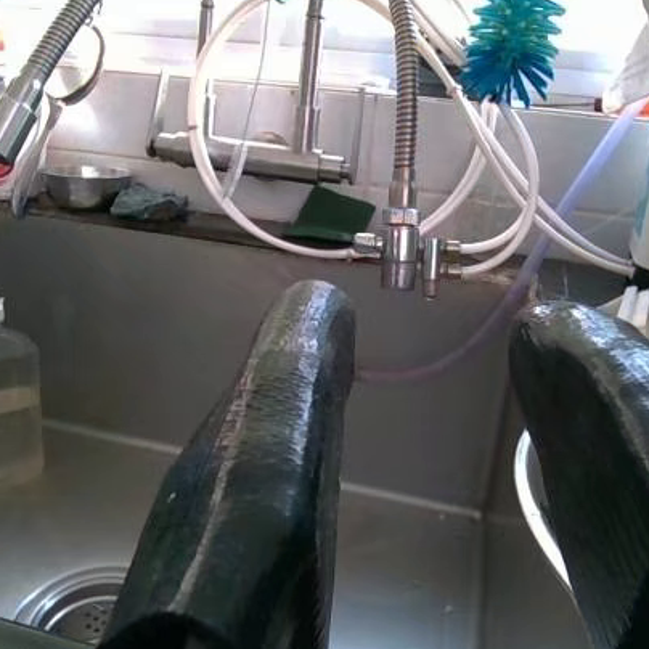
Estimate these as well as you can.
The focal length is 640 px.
Measure the smaller bowl seen at 84,188 for me, longest side. Give it in m. Round it. Digits only. -> 0.07
Say the depth of the smaller bowl seen at 84,188. Give it in m. Round it. Digits only. -> 0.59
